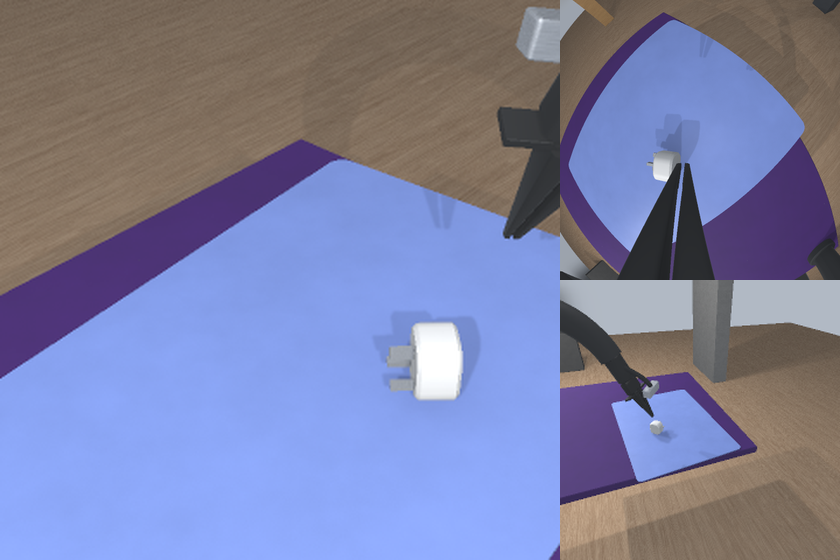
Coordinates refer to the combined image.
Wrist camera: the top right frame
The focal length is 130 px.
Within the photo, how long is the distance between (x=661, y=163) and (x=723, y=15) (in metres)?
1.29

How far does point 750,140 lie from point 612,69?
1.060 ft

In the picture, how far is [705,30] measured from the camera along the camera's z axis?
31.37 inches

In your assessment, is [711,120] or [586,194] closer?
[711,120]

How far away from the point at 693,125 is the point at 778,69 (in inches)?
36.07

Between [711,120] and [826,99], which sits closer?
[711,120]

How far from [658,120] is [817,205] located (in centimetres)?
35.2

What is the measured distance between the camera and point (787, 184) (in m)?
0.18

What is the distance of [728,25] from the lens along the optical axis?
0.77 metres

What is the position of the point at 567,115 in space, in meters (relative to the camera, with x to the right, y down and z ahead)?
(-1.679, -0.319, 1.056)

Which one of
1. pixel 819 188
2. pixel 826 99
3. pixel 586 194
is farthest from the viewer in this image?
pixel 826 99

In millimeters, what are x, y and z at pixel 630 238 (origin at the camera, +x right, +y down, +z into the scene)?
(-167, 241, 228)

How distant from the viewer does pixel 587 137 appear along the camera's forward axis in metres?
0.24

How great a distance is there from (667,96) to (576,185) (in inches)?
15.09

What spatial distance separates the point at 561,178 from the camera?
0.916 ft

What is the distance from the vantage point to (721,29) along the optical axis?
779mm

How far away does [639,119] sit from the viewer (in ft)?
0.70

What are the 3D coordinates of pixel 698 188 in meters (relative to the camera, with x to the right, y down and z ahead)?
(-0.002, 0.078, 0.201)

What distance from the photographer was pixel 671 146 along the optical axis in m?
0.21

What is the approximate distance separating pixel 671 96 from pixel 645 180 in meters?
0.15

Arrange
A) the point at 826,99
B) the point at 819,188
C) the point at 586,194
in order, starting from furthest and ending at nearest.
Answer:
the point at 826,99, the point at 586,194, the point at 819,188

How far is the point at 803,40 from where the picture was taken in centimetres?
67.2

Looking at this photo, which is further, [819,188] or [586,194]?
[586,194]
